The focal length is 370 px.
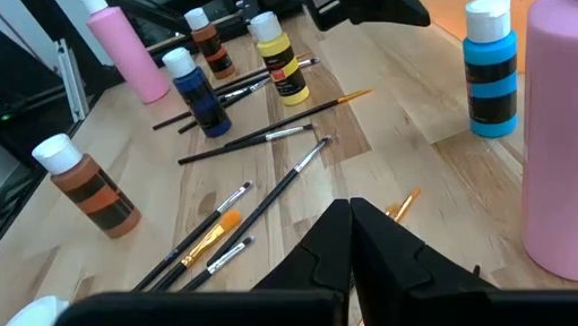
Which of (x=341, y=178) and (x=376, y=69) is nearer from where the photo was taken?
(x=341, y=178)

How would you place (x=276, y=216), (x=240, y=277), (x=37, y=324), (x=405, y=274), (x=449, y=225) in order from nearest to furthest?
(x=405, y=274)
(x=37, y=324)
(x=449, y=225)
(x=240, y=277)
(x=276, y=216)

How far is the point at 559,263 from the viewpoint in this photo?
0.578 feet

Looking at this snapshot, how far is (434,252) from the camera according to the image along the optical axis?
69 millimetres

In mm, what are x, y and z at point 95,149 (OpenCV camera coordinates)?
(-264, -19, 524)

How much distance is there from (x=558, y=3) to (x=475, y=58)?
125 mm

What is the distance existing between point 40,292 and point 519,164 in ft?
1.31

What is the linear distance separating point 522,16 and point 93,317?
1.577 ft

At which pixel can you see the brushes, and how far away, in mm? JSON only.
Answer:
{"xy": [256, 138], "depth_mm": 388}

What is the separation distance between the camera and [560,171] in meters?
0.14

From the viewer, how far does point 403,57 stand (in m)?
0.41

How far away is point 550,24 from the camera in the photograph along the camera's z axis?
0.12m

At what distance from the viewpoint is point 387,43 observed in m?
0.45

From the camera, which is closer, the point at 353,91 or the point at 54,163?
the point at 54,163

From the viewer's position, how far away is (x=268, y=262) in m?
0.26

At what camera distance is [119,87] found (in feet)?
2.32

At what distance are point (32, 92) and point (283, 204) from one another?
0.77 metres

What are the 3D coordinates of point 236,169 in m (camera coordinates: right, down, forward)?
(-0.049, 0.006, 0.363)
